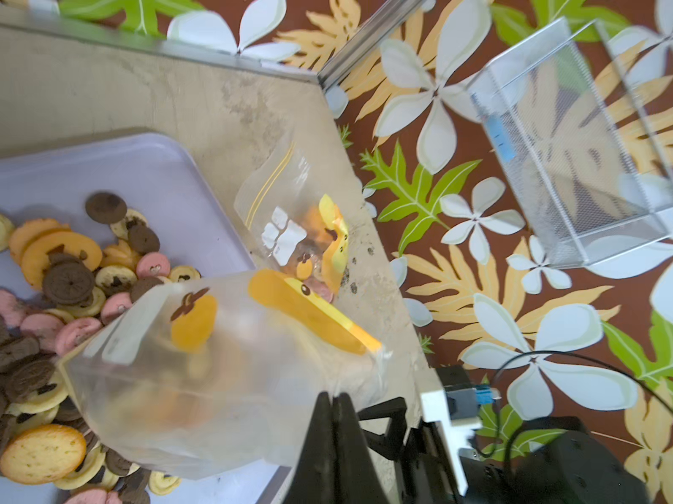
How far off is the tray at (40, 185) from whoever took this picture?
Estimated at 23.9 cm.
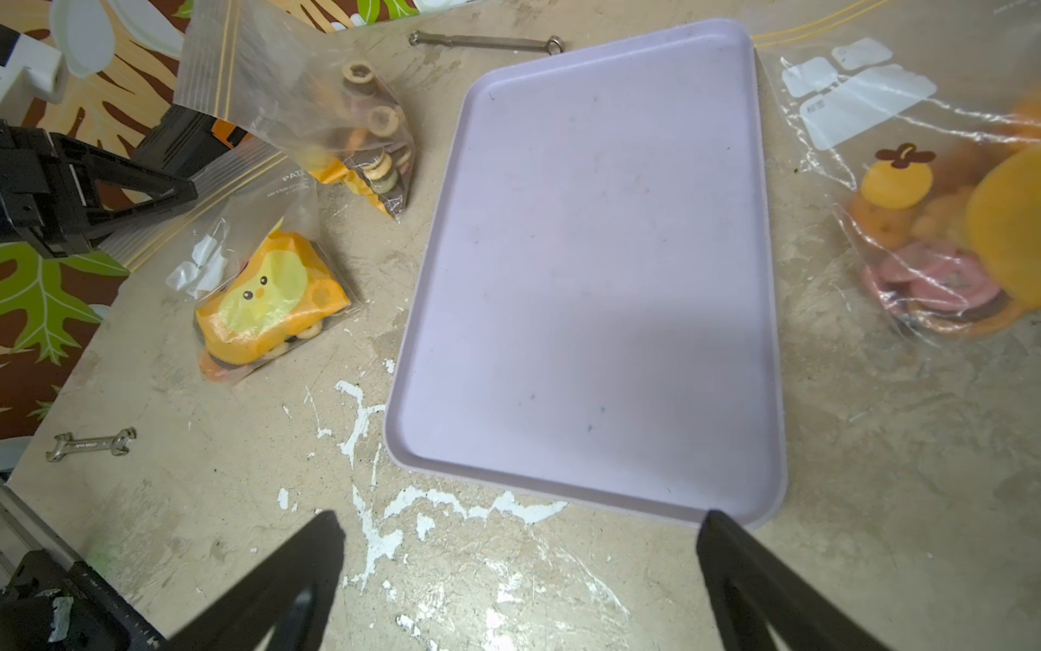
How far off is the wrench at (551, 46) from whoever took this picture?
Estimated at 38.0 cm.
